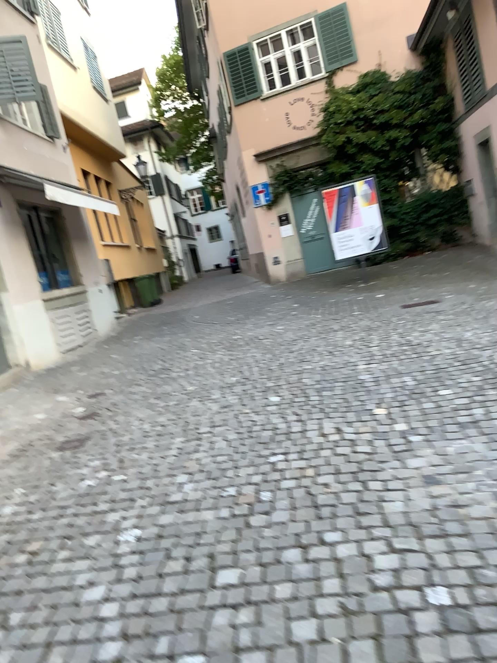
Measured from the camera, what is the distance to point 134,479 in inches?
134

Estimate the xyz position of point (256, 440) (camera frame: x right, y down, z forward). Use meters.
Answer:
(0.06, 0.78, 3.70)

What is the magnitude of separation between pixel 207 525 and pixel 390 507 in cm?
89

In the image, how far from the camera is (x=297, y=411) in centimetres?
411

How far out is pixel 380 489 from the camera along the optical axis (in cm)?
274

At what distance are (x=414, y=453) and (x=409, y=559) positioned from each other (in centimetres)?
100

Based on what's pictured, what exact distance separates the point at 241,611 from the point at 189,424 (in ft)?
7.52

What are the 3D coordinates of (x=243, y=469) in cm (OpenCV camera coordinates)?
(-2, 86, 328)

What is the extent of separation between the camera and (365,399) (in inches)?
162

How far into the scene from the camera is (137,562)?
8.20ft

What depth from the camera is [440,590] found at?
1963mm

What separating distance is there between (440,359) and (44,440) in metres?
3.35

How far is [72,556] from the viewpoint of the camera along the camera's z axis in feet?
8.74

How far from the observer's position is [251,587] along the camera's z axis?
2164 millimetres

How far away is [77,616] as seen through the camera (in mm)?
2193

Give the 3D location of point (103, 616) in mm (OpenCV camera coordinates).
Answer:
(-567, 1151, 2168)

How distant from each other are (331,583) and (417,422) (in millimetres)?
1650
